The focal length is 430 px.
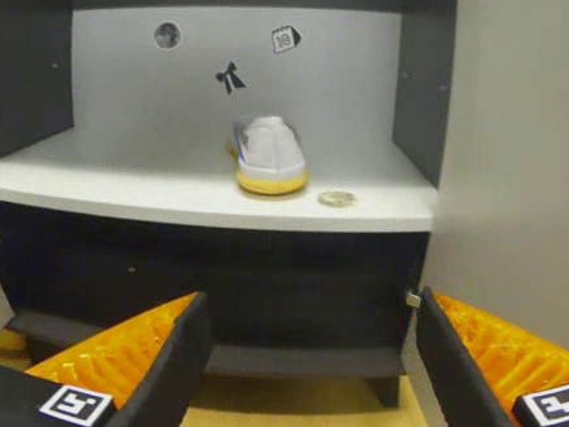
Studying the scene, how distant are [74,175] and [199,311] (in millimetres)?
305

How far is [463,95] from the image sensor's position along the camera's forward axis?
0.907 feet

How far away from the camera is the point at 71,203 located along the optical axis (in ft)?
1.09

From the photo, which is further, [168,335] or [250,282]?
[250,282]

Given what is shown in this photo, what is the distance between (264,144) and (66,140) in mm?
327

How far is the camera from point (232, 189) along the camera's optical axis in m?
0.37

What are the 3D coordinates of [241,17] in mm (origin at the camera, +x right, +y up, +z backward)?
(-64, 301, -504)

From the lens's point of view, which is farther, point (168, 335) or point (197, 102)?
point (197, 102)

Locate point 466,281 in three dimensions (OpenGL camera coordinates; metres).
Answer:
(0.133, -0.063, -0.286)

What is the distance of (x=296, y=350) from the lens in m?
0.43

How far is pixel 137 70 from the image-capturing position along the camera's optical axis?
1.785 ft

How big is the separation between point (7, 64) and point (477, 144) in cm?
50.7

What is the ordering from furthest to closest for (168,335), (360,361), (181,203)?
(360,361) > (181,203) > (168,335)

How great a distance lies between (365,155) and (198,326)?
39.2 cm

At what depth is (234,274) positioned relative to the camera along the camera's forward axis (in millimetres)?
555

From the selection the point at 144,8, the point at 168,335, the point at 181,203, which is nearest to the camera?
the point at 168,335

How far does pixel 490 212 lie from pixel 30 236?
50.6 cm

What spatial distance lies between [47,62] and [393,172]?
0.49 m

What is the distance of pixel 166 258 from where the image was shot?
0.57 m

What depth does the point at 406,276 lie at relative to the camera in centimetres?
39.2

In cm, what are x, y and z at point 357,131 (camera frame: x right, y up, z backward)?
(10.6, 13.3, -57.8)

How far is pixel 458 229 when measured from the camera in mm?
300

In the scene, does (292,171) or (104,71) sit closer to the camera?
(292,171)
